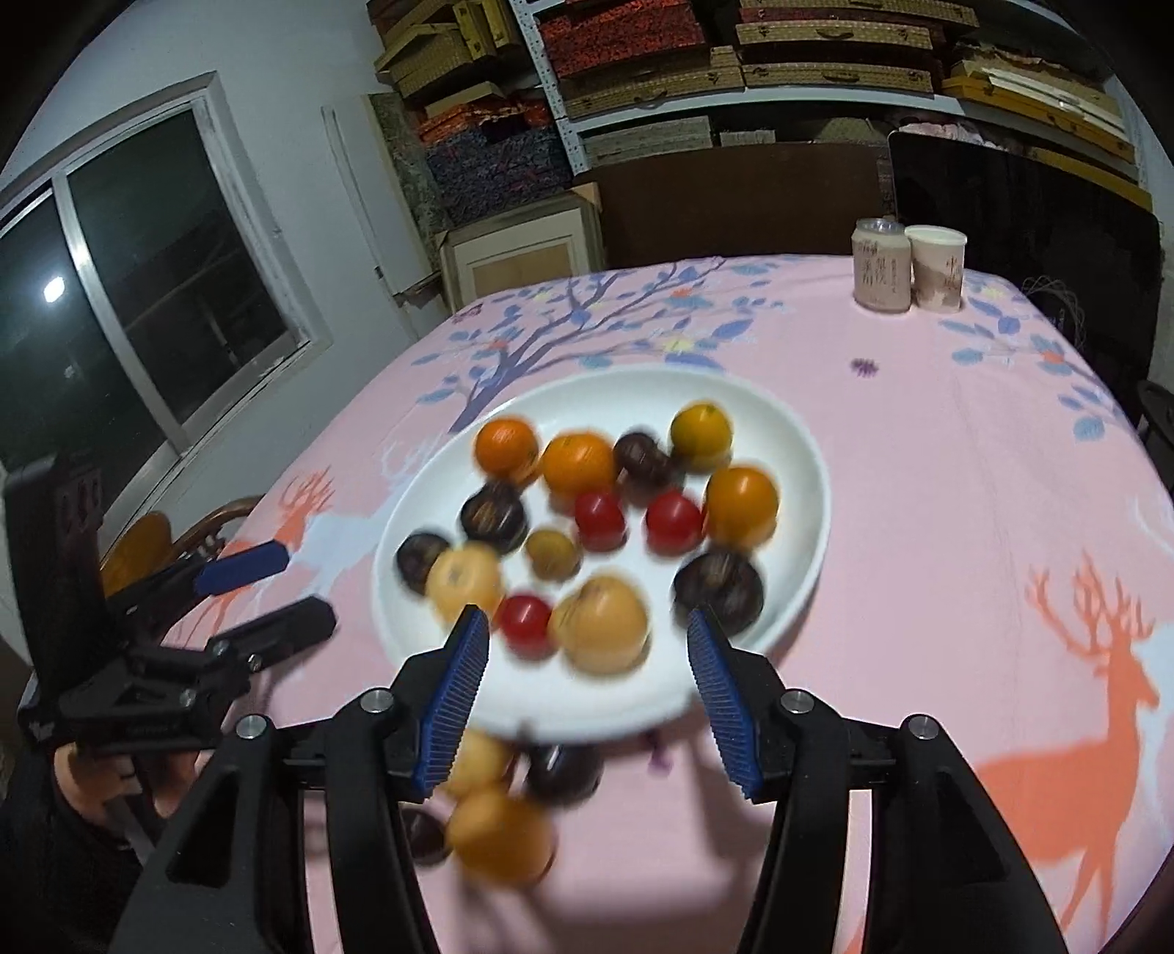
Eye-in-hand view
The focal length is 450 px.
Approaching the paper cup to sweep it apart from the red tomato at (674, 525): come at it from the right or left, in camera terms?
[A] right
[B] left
[B] left

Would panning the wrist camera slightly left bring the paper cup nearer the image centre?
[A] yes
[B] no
[B] no

